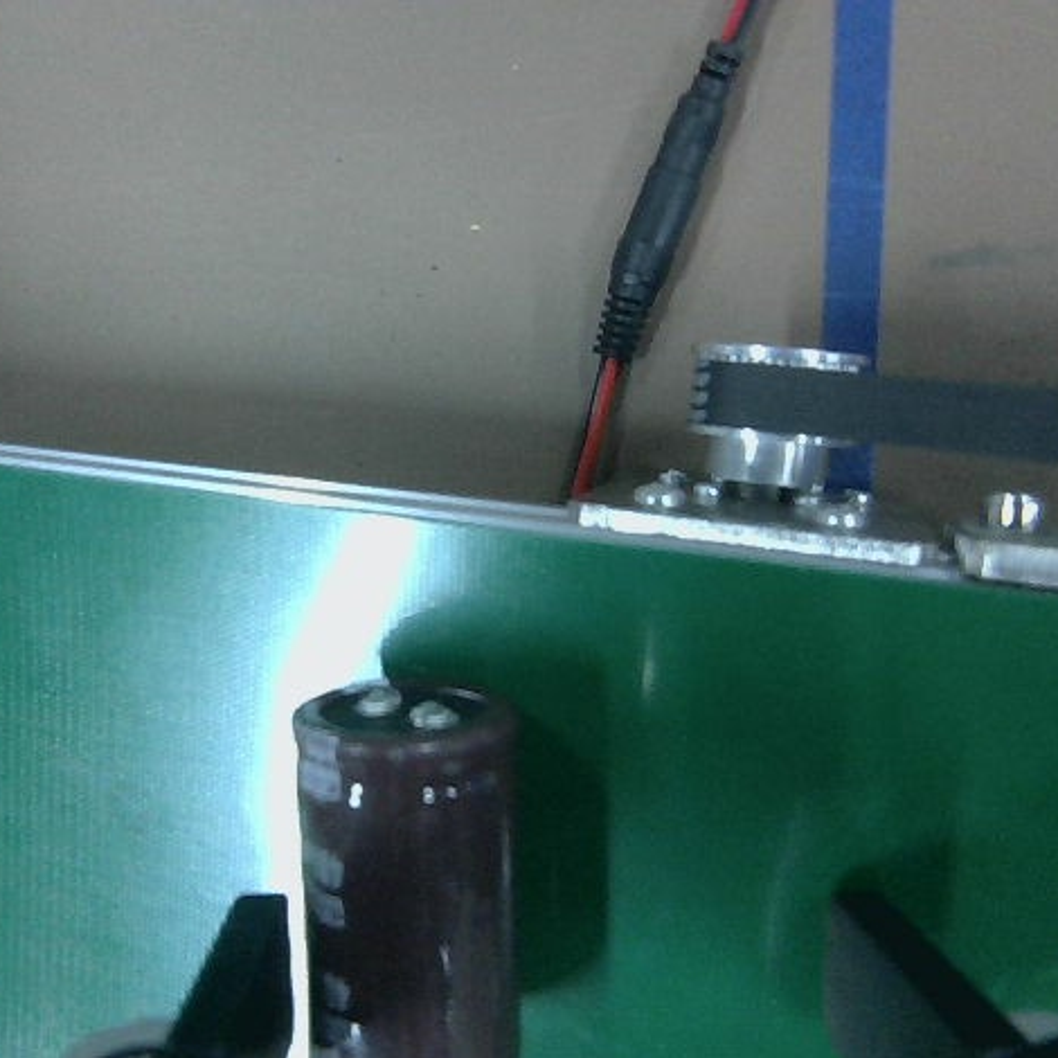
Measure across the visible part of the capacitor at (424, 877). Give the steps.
Real span ≈ 2.8 cm
Edges: (301, 879), (511, 877)
Apparent span = sqrt((511 - 301)^2 + (879 - 877)^2) = 210 px
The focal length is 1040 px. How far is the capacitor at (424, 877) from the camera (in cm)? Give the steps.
Distance = focal length * real span / apparent span = 1040 * 2.8 / 210 = 13.9 cm
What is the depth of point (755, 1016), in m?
0.151
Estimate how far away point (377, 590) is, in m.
0.158
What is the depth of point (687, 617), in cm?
14.5
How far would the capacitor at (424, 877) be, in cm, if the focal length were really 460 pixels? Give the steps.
Distance = focal length * real span / apparent span = 460 * 2.8 / 210 = 6.1 cm
